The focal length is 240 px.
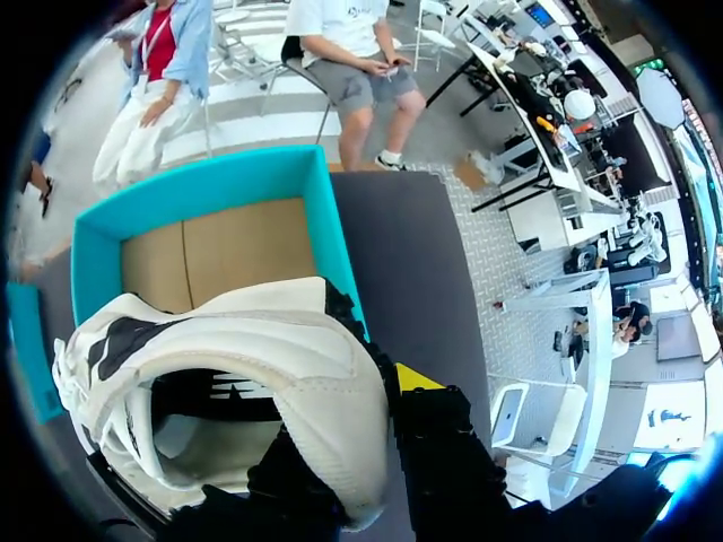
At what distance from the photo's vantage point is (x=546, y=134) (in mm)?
965

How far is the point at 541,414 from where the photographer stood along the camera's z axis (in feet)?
6.081

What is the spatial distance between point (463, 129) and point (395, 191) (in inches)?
77.88

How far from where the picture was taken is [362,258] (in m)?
0.407

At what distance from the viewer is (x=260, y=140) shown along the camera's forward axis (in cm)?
107.9

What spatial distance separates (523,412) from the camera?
5.598ft

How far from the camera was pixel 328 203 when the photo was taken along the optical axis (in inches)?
9.56

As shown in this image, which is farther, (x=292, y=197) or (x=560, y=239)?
(x=560, y=239)

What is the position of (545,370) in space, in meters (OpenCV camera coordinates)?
(1.746, 0.975, 1.899)

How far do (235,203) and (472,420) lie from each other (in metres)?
0.660

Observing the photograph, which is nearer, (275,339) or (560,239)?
(275,339)

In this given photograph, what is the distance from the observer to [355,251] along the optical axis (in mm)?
404

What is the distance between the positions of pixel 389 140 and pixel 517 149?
1.208 m

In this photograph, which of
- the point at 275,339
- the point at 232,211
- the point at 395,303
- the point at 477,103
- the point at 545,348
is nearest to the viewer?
the point at 275,339

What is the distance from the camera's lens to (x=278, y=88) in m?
1.132

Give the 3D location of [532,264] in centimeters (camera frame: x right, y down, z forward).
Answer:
(147.5, -12.4, 192.7)

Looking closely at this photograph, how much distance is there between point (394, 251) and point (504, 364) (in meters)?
1.703

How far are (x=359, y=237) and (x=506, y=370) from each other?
1824mm

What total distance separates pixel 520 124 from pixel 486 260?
7.773 feet

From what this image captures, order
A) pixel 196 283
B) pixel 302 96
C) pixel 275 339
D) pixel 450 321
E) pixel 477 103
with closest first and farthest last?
1. pixel 275 339
2. pixel 196 283
3. pixel 450 321
4. pixel 302 96
5. pixel 477 103

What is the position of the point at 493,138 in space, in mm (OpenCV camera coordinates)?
(1226, -1487, 2003)

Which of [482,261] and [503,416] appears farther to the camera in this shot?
[482,261]

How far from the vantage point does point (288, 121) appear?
1.156 metres
